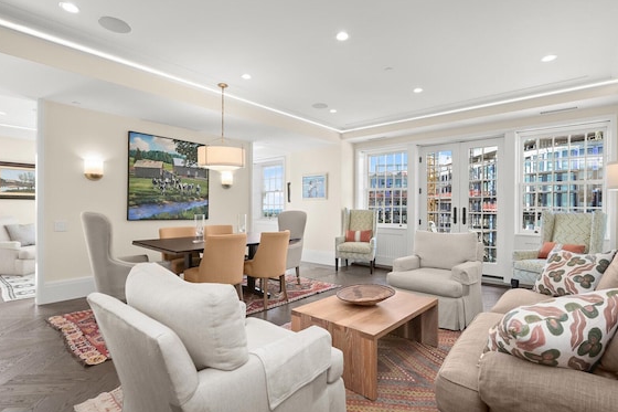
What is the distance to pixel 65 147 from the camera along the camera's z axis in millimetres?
4123

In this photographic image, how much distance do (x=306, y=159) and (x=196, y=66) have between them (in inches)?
151

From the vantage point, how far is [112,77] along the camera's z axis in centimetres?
346

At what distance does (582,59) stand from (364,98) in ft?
7.95

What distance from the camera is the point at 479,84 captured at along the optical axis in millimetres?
4135

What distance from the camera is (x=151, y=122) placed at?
494 cm

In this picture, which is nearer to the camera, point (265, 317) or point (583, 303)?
point (583, 303)

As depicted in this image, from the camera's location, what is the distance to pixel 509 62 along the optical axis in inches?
138

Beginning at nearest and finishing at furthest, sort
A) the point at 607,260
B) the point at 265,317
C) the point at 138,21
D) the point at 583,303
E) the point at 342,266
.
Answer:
the point at 583,303 < the point at 607,260 < the point at 138,21 < the point at 265,317 < the point at 342,266

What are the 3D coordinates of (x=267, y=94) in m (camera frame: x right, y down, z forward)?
(-0.56, -1.52, 4.53)

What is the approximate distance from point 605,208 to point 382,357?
13.2 ft

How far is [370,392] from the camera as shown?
6.81 ft

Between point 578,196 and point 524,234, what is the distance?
2.85 feet

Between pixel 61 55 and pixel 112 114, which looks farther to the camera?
pixel 112 114

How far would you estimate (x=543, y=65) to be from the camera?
3581 millimetres

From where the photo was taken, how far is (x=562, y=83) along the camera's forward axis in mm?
4062

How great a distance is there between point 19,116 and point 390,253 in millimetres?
6741

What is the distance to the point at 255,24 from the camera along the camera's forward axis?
9.19 ft

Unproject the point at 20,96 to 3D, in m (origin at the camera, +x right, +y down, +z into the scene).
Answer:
(-3.30, -1.25, 3.81)

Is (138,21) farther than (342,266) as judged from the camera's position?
No

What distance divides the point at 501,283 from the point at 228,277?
13.8 ft

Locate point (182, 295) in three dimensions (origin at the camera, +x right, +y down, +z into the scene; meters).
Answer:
(-0.47, 0.33, 1.24)

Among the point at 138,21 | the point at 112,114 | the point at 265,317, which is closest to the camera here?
the point at 138,21
